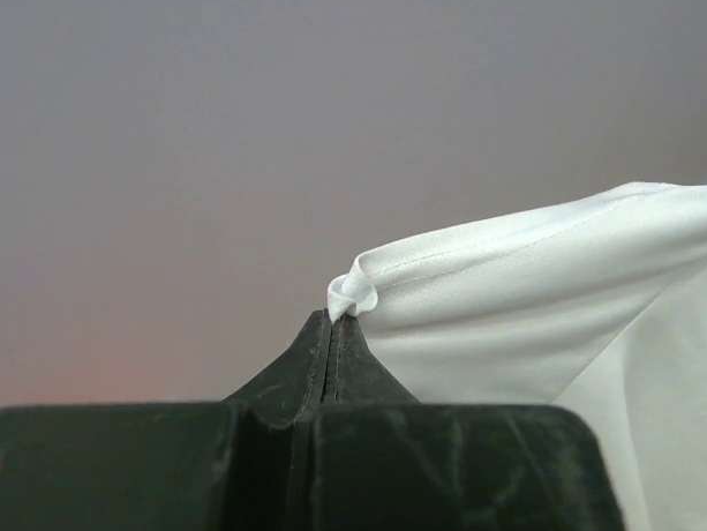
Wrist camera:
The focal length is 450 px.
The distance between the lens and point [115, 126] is 11 inches.
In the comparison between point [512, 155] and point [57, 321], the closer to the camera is point [57, 321].
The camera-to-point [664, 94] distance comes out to 18 inches.
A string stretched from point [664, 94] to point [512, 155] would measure 7 inches.
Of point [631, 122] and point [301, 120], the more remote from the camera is point [631, 122].
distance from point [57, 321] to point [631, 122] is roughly 22 inches
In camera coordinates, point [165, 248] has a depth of 13 inches.
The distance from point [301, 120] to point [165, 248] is 5 inches.
